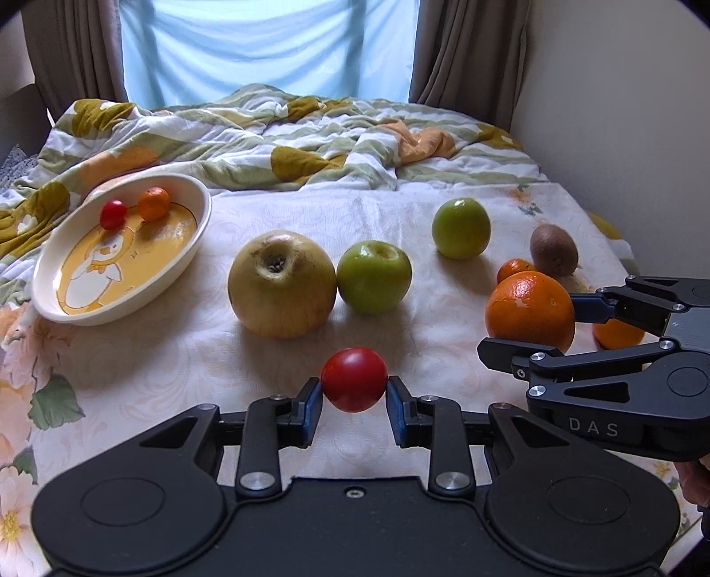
In distance from the camera, the blue cloth at pixel (186, 51) compared with the cherry tomato at pixel (353, 377) is farther.
The cherry tomato at pixel (353, 377), when compared with the blue cloth at pixel (186, 51) in the photo, sits on the right.
To be in the horizontal centre of the wrist-camera image, the orange at pixel (528, 307) would need to be nudged to the left.
In this photo, the way the plate at pixel (94, 275) must go, left or right, to reach the cherry tomato at pixel (353, 377) is right.
the depth move for the orange at pixel (528, 307) to reach the plate at pixel (94, 275), relative to the camera, is farther
In this shot, the vertical image direction of the cherry tomato at pixel (353, 377) with respect to the blue cloth at pixel (186, 51) is down.
Considering only the image's vertical axis, the way the plate at pixel (94, 275) lies from the blue cloth at pixel (186, 51) is down.
Vertical direction in the photo, the orange at pixel (528, 307) to the blue cloth at pixel (186, 51): up.
